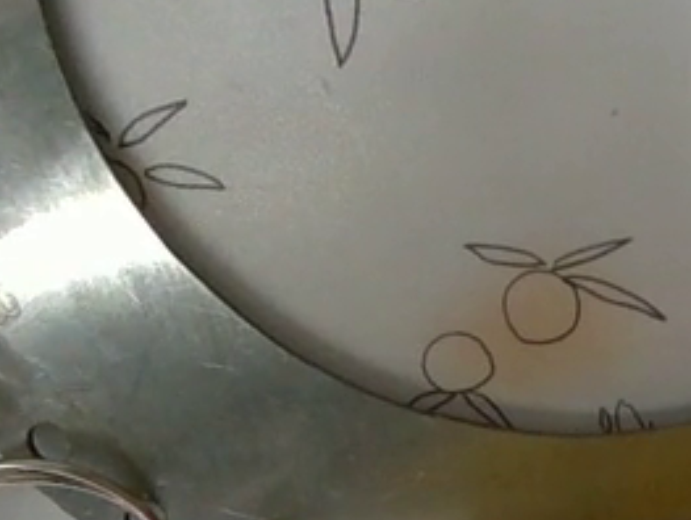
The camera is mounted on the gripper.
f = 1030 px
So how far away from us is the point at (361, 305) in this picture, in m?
Maybe 0.092 m.
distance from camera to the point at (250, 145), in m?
Maybe 0.092 m.
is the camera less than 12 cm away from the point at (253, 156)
Yes.
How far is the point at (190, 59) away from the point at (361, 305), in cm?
Roughly 2.5 cm in a straight line.
